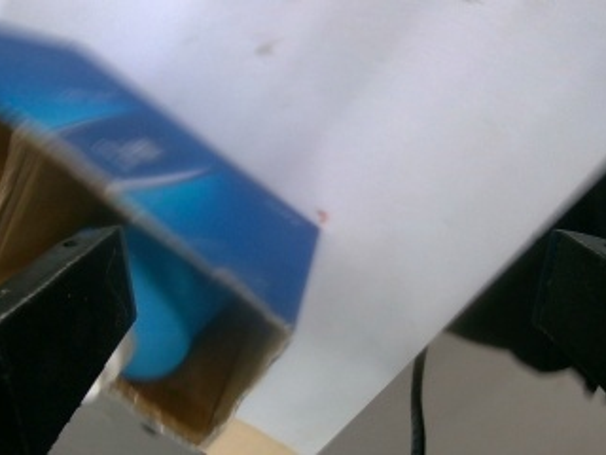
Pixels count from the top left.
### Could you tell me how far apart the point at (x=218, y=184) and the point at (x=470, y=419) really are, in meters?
1.055 metres

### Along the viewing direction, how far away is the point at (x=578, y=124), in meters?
0.304 metres

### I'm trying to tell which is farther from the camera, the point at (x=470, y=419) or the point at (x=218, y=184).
The point at (x=470, y=419)

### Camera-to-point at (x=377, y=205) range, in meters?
0.336 metres

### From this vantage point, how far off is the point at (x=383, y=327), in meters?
0.368 metres

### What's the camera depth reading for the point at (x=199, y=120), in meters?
0.330 metres

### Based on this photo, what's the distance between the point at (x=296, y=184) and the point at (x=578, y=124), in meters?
0.214 metres

